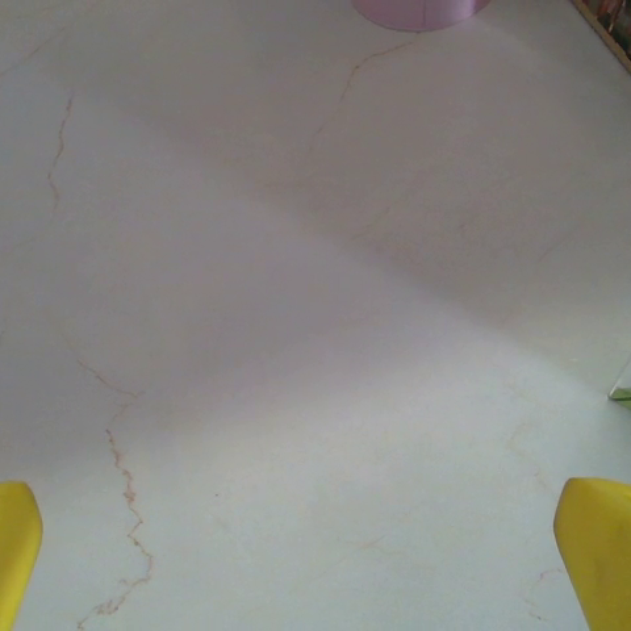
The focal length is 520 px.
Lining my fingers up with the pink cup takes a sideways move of 8.2 centimeters right.
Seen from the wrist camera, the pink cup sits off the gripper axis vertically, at 9.9 centimeters up.
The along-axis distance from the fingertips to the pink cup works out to 29.7 centimeters.
